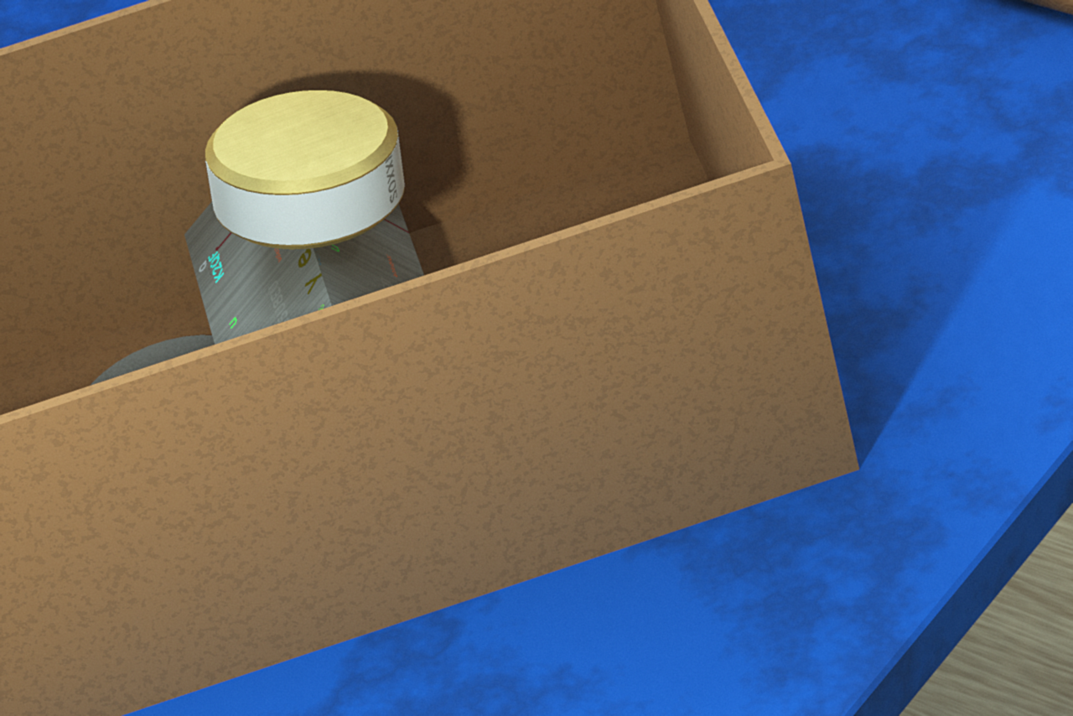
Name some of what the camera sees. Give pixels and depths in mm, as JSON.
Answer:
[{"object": "can", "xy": [305, 169], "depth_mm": 1609}]

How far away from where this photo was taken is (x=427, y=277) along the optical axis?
4.887 ft

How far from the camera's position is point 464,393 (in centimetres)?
152.5

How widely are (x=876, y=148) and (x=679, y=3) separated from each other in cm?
16.2

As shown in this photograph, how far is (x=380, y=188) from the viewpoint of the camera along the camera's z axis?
1.62 meters

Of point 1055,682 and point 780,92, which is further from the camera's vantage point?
point 1055,682

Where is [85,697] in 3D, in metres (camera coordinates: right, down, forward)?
(-0.191, 0.144, 1.577)

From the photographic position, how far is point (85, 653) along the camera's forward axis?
1562mm

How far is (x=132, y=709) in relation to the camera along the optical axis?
1587 mm

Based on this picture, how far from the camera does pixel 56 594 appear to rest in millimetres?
1539

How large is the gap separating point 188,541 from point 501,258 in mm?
180

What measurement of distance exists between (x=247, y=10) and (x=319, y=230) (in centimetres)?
13.5

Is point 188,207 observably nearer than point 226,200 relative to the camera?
No

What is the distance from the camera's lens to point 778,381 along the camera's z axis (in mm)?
1561

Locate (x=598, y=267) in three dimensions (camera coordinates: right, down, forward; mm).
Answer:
(25, -36, 1502)

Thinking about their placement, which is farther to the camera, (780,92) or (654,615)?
(780,92)

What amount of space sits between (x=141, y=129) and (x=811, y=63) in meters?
0.34

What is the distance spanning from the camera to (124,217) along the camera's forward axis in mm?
1745
